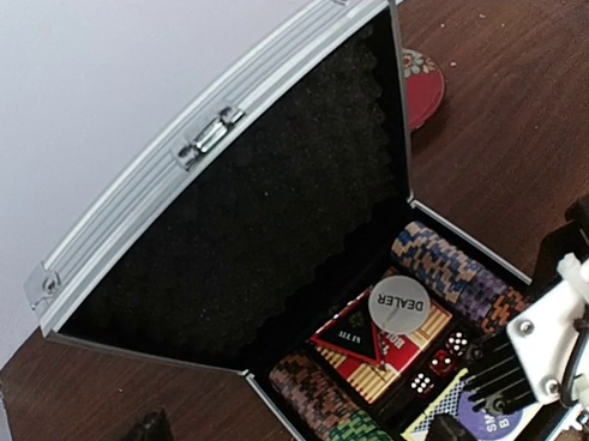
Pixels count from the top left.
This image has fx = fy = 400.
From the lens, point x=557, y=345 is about 5in away.
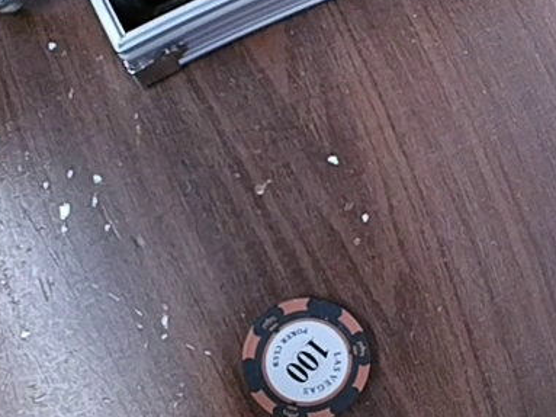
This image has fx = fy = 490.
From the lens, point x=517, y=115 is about 7in away.
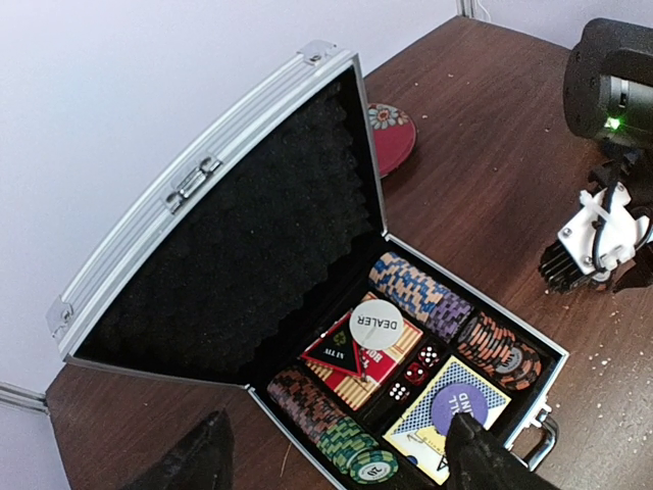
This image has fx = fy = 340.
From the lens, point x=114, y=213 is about 16in away.
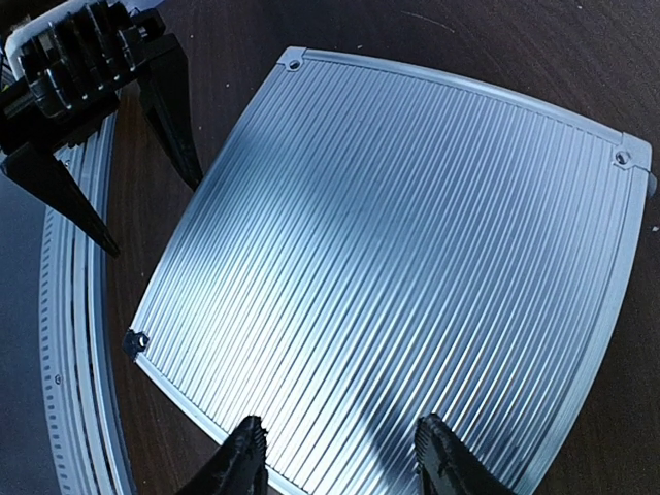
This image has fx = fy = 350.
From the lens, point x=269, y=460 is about 5in away.
